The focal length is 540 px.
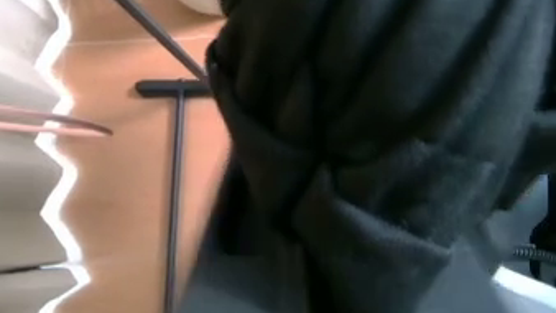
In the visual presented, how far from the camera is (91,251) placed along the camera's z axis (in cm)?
135.9

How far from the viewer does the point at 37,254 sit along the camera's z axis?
4.125ft

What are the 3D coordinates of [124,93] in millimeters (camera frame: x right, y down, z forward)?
(-405, -169, 1398)

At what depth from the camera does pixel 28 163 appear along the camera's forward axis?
1269 millimetres

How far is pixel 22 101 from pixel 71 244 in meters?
0.380

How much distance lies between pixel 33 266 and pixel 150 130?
0.415m

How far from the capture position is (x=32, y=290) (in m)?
1.208

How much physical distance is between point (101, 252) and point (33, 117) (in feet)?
1.251

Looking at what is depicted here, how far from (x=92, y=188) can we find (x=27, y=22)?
0.452 meters

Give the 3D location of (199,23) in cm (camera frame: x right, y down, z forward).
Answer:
(-20.5, -35.0, 138.6)

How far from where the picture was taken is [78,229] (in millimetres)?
1373

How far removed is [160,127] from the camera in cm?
136.8

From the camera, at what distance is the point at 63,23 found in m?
1.442

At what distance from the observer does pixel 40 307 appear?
1322mm

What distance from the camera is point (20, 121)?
130.2 cm

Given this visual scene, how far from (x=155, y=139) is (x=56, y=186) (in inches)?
11.28

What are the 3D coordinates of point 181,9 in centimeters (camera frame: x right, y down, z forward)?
(-25.5, -39.2, 139.5)

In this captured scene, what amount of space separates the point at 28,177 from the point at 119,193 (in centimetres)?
21.7
